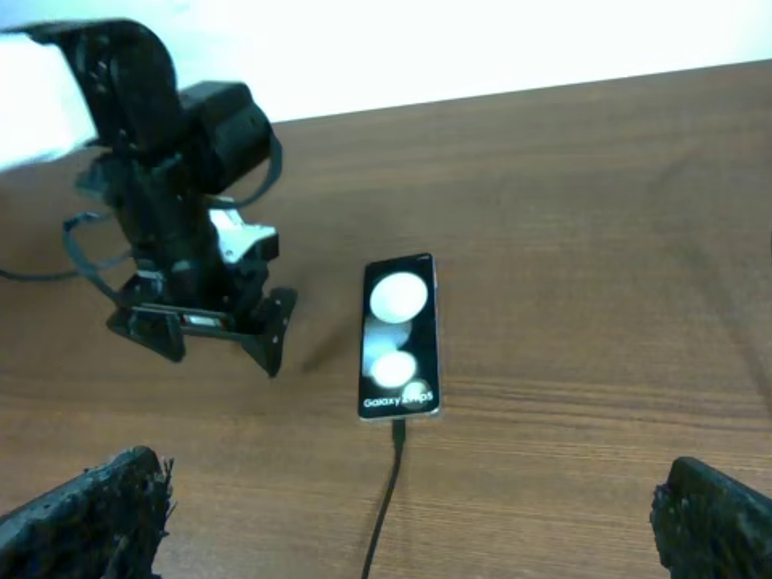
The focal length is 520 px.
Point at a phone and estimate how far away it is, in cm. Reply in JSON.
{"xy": [398, 385], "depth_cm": 44.7}
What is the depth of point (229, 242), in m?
0.408
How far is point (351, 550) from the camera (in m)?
0.384
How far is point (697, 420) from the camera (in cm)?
37.7
